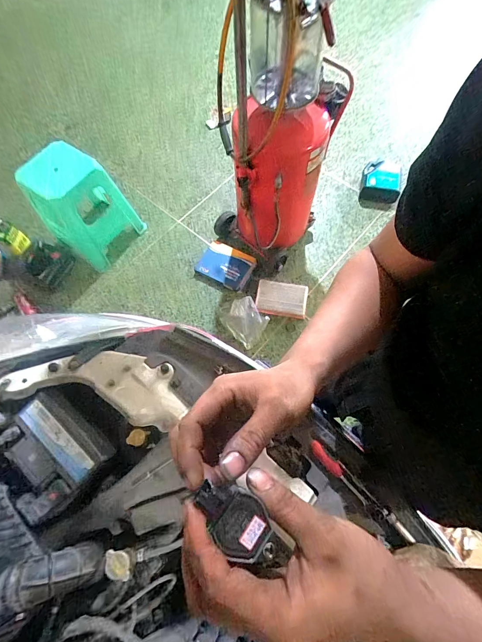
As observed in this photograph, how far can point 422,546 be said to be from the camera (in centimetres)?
59.4

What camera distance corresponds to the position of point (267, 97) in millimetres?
1083

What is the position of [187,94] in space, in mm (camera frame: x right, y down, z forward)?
(-360, -1527, 2098)

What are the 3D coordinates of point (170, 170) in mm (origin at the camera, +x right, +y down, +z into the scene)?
(-431, -928, 1921)

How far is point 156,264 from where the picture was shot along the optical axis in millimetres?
1672

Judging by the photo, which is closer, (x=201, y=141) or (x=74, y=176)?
(x=74, y=176)

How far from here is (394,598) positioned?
0.189m

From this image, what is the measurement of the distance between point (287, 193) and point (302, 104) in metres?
0.307

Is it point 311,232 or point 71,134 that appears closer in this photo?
point 311,232

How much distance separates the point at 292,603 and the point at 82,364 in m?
0.738

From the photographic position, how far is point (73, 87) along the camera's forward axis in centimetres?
166.2

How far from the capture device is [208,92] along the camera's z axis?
235.5 centimetres

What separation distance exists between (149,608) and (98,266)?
1468 millimetres

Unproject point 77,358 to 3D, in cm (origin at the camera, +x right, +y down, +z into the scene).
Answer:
(-40.5, 9.4, 78.2)

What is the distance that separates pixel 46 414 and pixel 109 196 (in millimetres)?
1192

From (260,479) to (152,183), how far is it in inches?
74.91

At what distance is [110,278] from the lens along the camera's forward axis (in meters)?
1.647

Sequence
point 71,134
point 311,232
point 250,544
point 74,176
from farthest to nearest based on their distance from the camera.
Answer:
point 71,134 > point 311,232 > point 74,176 > point 250,544

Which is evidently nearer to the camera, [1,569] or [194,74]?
[1,569]

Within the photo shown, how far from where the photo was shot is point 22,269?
1642 mm

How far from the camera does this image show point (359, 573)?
0.186m

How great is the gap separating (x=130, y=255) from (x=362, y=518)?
155.1cm

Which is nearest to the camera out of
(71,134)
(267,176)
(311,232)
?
(267,176)
